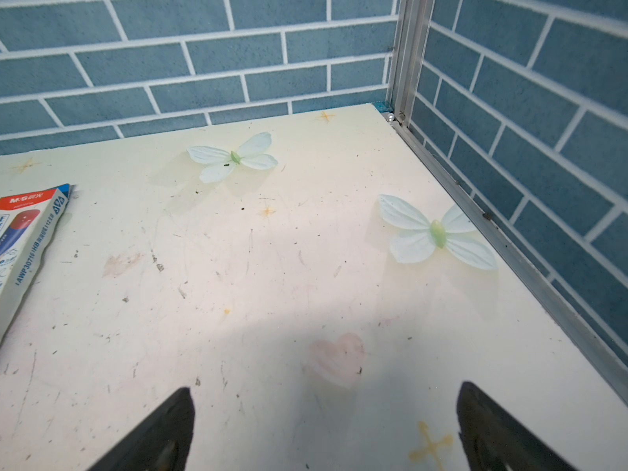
What is the direct line distance between the surface at x=252, y=386 and the surface at x=491, y=276? A rough figure will do. -> 195mm
Looking at this photo, would you say the surface at x=499, y=288 is nearer to the camera than the surface at x=444, y=41? Answer yes or no. -> yes
How far away does the surface at x=13, y=108 sit from the point where this was shot? A rough figure will do. -> 344mm
Which is farther away in this picture, the surface at x=491, y=276 or the surface at x=252, y=386? -> the surface at x=491, y=276
